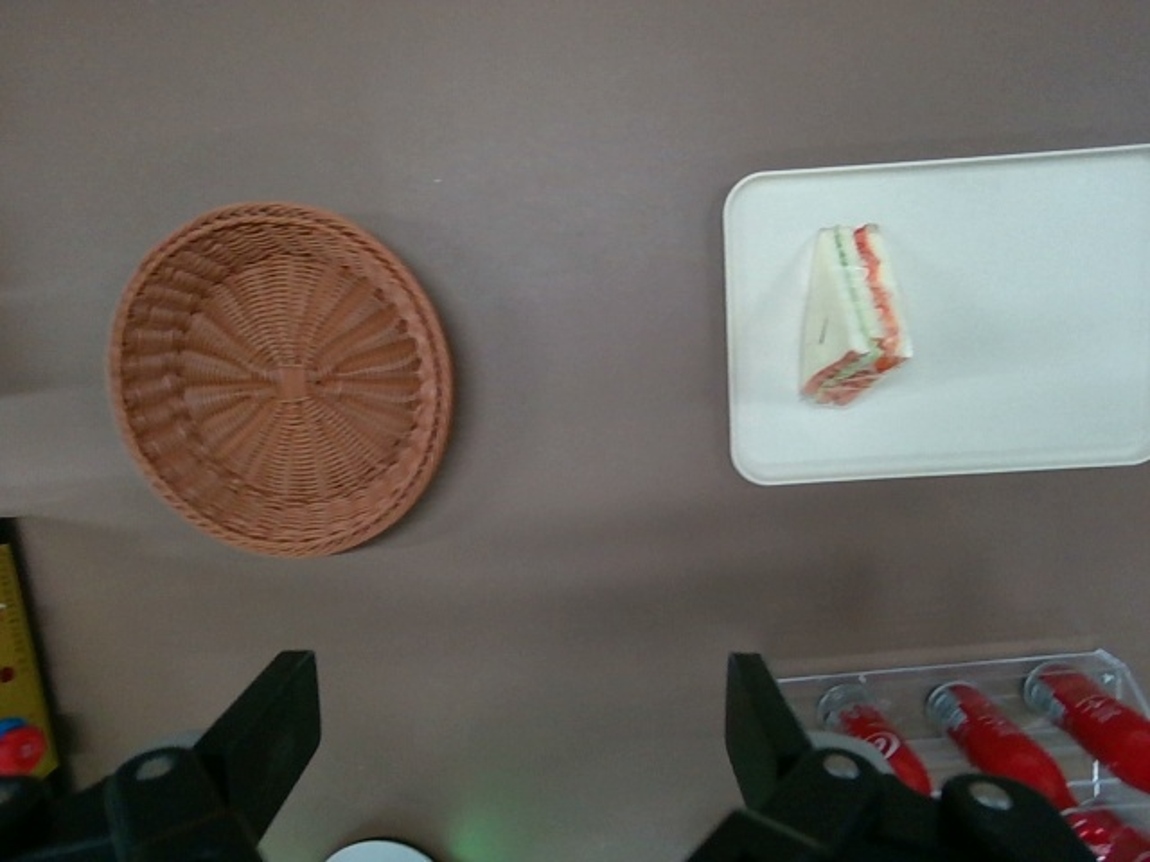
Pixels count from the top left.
- Sliding the sandwich straight sideways out of the frame, which way is the longer trip, right or left?
- Left.
- If a claw at its widest opening fit the round reddish-brown wicker basket @ (283, 379) with no room to spare, could it pick up the sandwich?
- Yes.
